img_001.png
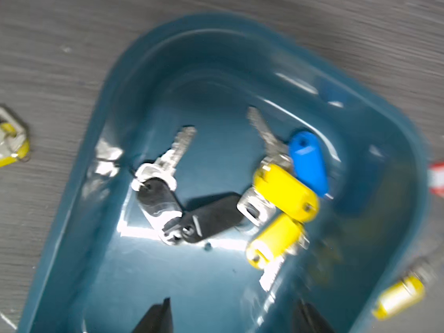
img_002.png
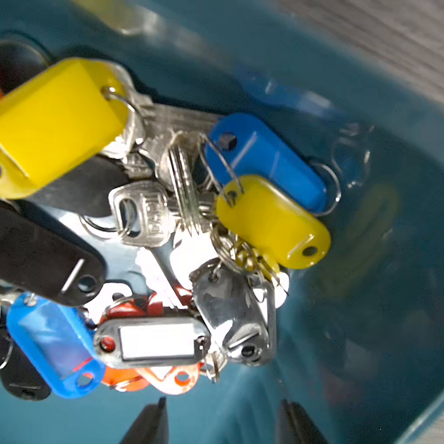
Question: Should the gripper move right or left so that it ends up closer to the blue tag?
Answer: left

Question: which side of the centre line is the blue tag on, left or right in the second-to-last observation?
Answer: right

